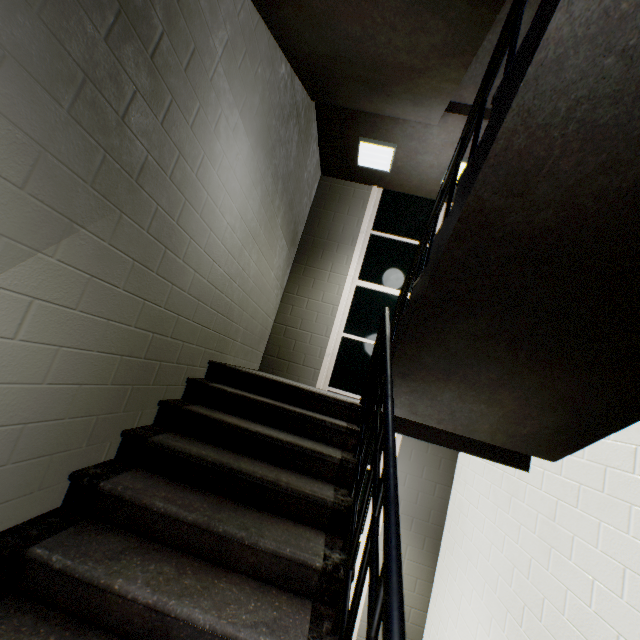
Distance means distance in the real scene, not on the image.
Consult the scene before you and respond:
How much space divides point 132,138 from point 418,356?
1930mm

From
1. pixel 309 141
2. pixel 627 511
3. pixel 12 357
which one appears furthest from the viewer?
pixel 309 141

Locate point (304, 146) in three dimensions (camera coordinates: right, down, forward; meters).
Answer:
(-0.20, -2.19, 4.04)

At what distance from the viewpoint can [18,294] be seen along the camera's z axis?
116 centimetres

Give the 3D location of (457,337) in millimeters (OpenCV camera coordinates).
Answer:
(793, 101, 1847)

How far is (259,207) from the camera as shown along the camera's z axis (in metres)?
3.14

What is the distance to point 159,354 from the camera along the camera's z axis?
214 centimetres

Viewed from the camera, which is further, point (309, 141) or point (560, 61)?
point (309, 141)

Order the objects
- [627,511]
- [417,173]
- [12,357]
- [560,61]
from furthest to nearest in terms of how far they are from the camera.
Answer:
[417,173]
[627,511]
[12,357]
[560,61]

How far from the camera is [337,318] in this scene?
189 inches

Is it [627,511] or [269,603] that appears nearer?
[269,603]

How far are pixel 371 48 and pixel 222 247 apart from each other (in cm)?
184

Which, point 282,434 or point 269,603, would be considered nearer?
point 269,603

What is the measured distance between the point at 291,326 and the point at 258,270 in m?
1.42

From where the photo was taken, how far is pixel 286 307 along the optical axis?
490 centimetres

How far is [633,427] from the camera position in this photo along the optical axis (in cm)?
196

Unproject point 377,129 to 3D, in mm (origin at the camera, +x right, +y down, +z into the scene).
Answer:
(738, -2444, 4105)

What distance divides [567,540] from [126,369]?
10.2 ft

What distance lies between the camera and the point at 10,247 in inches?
43.2

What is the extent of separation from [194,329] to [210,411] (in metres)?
0.64

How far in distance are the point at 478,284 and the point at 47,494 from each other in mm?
2308

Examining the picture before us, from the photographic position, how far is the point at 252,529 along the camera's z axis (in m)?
1.60

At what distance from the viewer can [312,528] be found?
5.91ft
